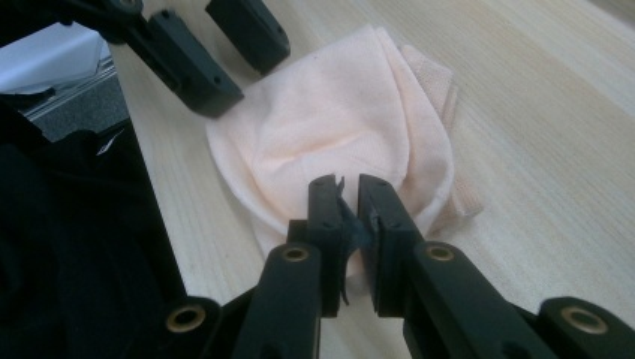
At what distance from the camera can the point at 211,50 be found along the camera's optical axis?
186 mm

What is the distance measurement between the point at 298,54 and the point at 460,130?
0.09 m

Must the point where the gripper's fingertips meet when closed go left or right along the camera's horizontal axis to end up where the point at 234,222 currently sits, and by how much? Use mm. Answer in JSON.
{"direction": "left", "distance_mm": 45}

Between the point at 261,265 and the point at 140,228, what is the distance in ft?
0.49

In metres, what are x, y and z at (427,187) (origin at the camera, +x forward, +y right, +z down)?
(0.107, 0.036, 0.003)

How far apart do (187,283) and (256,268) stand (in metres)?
0.03

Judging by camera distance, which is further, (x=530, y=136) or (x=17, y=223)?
(x=17, y=223)

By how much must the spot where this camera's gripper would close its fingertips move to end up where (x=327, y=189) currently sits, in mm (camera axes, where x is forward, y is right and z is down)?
(-26, -6, -4)

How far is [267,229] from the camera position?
131 mm

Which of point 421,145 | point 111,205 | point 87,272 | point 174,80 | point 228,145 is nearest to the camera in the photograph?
point 421,145

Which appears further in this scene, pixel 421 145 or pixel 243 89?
pixel 243 89

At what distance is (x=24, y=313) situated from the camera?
19.5 cm

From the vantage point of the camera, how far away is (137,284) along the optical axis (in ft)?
0.67

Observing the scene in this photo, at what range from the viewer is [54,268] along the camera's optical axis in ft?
0.67

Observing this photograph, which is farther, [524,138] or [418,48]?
[418,48]

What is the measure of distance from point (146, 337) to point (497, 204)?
0.403 feet

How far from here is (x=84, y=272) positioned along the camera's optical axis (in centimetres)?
20.1

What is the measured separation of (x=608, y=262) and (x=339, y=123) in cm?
10.7

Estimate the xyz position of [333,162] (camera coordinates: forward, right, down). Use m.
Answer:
(0.107, 0.005, -0.006)

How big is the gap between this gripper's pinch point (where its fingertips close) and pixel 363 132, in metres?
0.03

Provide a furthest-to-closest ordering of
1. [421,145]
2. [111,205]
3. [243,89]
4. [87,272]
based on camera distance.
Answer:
1. [111,205]
2. [87,272]
3. [243,89]
4. [421,145]

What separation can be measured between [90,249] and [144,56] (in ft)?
0.50

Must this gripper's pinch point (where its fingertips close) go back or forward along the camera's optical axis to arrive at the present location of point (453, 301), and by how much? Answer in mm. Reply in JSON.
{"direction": "back", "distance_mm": 60}

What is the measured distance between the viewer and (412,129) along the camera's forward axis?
10.5 centimetres

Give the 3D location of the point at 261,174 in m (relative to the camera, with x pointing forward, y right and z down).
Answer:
(0.129, -0.022, -0.002)

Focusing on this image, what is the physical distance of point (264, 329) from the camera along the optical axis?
0.05m

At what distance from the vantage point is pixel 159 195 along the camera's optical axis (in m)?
0.15
